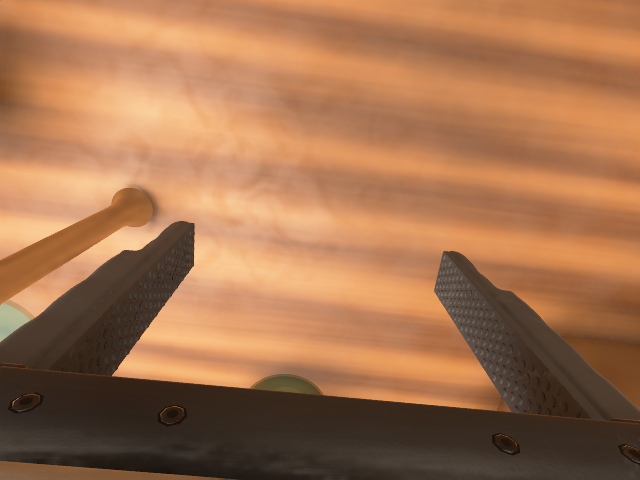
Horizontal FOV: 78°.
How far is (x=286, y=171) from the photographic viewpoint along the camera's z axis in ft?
0.946

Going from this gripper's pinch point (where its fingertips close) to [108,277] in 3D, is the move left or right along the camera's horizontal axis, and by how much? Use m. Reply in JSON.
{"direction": "left", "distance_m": 0.070}

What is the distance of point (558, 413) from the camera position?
10.8cm

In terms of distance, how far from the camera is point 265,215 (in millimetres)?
299

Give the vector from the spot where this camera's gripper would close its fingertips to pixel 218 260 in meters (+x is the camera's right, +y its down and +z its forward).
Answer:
(-0.079, 0.007, 0.102)

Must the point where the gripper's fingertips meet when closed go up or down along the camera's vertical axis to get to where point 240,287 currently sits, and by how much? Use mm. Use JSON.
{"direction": "down", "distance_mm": 29}

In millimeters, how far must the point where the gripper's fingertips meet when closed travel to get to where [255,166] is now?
111

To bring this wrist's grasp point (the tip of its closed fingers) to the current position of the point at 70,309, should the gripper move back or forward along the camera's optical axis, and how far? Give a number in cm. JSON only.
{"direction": "back", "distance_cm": 9.6}

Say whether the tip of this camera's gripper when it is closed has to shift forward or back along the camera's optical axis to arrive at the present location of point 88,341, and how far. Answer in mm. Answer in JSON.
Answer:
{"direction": "back", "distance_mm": 102}

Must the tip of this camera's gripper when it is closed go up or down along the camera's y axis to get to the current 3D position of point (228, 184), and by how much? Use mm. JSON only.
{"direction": "up", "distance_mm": 50}

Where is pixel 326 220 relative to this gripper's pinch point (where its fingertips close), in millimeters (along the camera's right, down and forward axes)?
(6, -24, 93)

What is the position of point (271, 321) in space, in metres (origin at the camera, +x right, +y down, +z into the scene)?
(-0.040, 0.068, 0.328)

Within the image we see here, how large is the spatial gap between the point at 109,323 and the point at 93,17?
233mm

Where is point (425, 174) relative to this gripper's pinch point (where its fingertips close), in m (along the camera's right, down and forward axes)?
(0.078, -0.058, 0.082)

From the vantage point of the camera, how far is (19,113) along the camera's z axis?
0.273 metres

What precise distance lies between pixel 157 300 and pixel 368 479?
0.122m

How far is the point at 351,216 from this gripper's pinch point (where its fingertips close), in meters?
0.099

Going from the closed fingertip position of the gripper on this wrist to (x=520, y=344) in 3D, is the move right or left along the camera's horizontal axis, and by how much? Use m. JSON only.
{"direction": "right", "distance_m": 0.067}

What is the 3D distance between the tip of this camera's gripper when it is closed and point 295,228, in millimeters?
98

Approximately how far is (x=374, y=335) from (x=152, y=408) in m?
0.281
